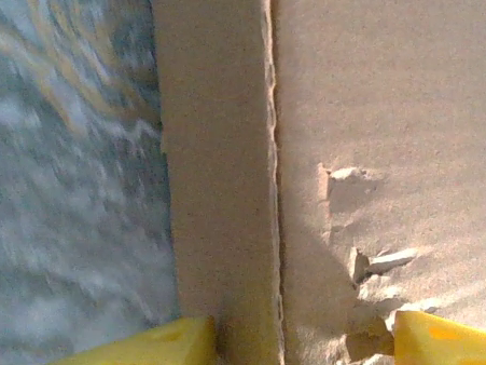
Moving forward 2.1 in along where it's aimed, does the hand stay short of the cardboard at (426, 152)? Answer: no
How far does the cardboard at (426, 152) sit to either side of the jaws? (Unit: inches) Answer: 1.2 right
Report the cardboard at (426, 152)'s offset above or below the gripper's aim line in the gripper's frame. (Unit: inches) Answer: 1.3 up
